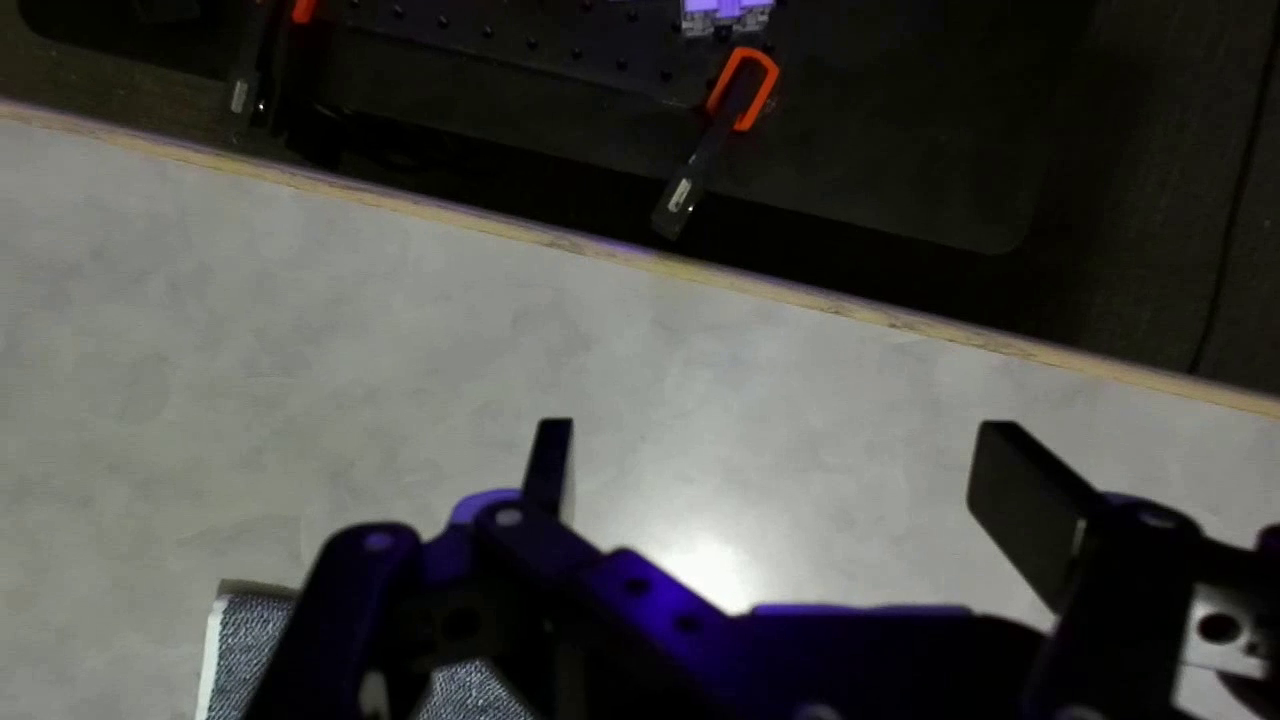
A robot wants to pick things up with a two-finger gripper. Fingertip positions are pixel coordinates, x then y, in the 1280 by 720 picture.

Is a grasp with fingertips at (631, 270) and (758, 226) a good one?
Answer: No

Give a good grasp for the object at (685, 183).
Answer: [[668, 147], [728, 191]]

